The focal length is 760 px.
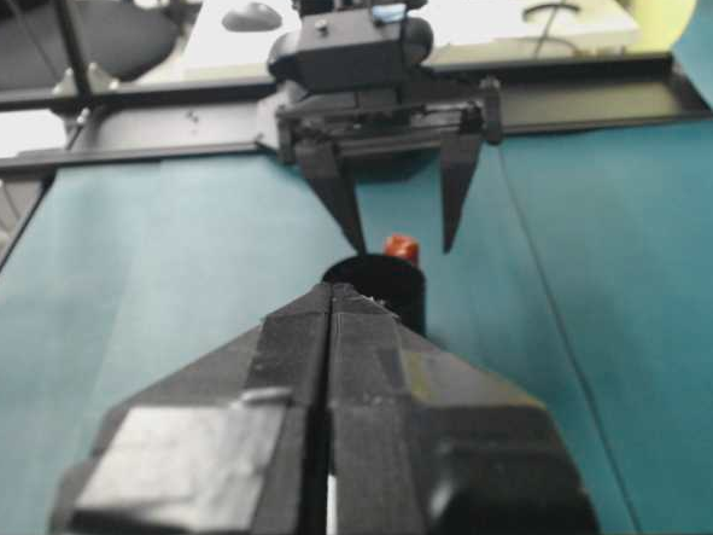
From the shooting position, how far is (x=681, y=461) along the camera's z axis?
1.436 feet

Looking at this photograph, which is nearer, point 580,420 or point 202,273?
point 580,420

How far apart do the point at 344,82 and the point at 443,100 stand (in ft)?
0.19

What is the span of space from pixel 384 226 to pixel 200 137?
28.8cm

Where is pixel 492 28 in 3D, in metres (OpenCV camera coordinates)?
(0.226, -0.396, 1.264)

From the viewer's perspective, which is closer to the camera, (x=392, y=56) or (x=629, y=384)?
(x=392, y=56)

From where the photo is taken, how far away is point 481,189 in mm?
723

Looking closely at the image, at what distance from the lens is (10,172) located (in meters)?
0.81

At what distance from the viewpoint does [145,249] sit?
2.204ft

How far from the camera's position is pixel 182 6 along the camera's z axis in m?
2.48

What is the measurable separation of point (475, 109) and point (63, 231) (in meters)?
0.45

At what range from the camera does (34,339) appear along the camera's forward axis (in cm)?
57.4

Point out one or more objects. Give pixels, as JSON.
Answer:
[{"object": "holder", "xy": [378, 289]}]

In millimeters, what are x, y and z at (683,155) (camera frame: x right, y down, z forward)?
(330, -114, 758)

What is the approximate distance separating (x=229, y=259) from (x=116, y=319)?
111 millimetres

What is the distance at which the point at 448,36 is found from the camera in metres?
1.24

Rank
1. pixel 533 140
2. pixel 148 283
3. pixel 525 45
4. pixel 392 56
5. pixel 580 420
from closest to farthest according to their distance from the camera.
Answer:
pixel 392 56 < pixel 580 420 < pixel 148 283 < pixel 533 140 < pixel 525 45

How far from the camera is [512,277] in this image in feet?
1.98
